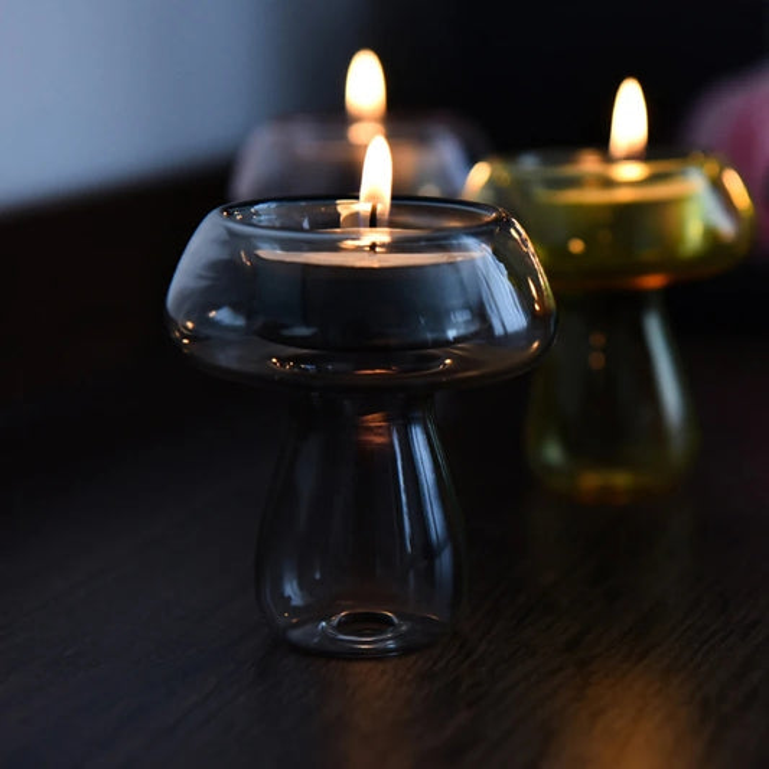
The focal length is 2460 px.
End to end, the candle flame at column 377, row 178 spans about 1.6 centimeters.
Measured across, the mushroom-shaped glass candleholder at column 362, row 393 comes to 6.1 centimeters.
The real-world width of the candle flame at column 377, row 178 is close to 0.6 centimeters.
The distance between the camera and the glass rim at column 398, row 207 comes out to 46.4 centimeters.
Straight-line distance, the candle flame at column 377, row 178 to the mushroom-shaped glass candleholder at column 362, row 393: 4.9 centimeters.
